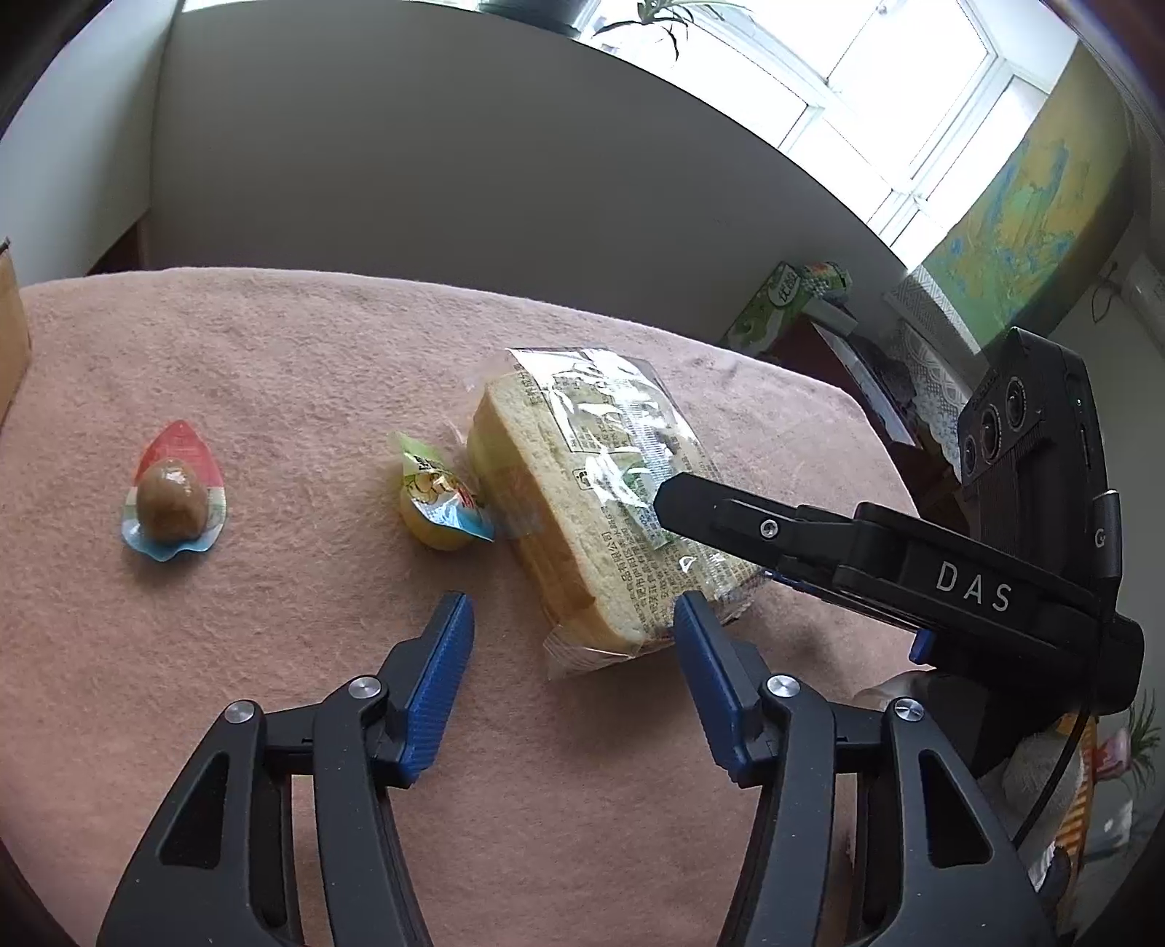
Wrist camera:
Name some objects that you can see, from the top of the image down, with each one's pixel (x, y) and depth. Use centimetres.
cardboard box: [790, 290]; 73.1 cm
packaged bread loaf: [571, 450]; 13.7 cm

